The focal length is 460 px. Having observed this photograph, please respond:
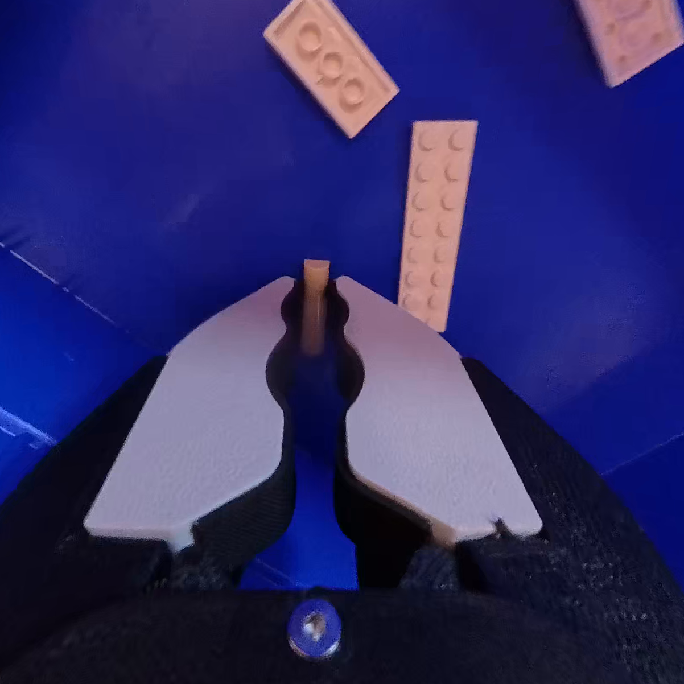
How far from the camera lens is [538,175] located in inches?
5.09

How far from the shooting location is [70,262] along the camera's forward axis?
143 mm

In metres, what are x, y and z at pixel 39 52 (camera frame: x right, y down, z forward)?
(-0.079, -0.076, 0.110)

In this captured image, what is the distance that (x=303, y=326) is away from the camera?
0.476 ft

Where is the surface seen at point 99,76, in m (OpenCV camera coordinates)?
(-0.065, -0.071, 0.113)

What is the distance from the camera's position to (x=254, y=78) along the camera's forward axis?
0.375 feet

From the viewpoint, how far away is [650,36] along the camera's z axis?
0.353ft

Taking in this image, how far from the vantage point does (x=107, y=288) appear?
0.148m

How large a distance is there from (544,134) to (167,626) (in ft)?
0.442

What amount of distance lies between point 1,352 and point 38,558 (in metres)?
0.088

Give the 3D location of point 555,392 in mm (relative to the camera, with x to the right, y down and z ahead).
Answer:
(76, 17, 172)

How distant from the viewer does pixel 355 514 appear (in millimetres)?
75

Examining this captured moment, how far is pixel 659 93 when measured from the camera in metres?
0.118

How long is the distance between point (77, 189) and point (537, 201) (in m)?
0.135

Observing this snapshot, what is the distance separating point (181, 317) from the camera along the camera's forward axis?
15.4 cm
